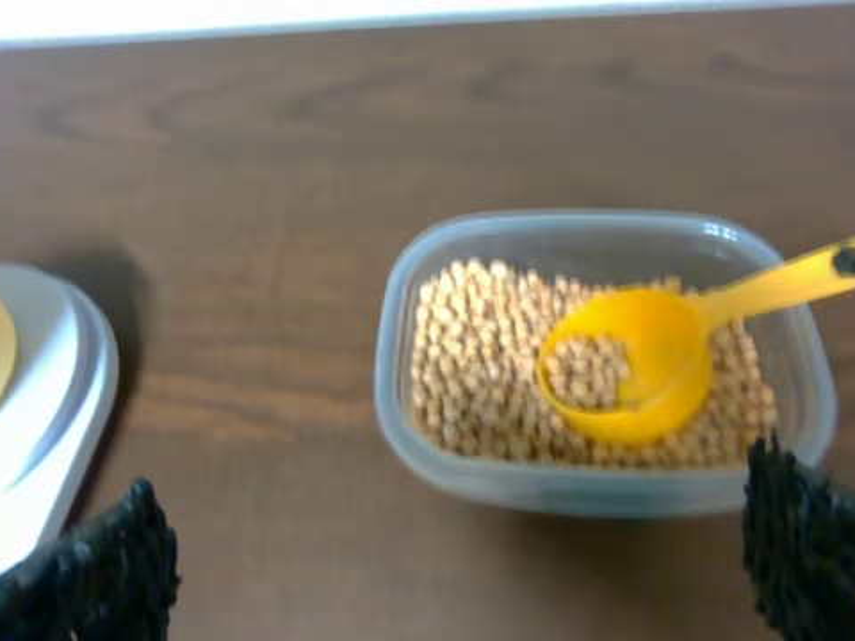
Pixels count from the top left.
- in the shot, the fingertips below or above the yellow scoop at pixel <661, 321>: Below
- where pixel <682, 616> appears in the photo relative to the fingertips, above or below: Below
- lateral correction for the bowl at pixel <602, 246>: Right
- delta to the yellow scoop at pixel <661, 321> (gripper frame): 87 millimetres to the right, 24 millimetres down, 134 millimetres forward
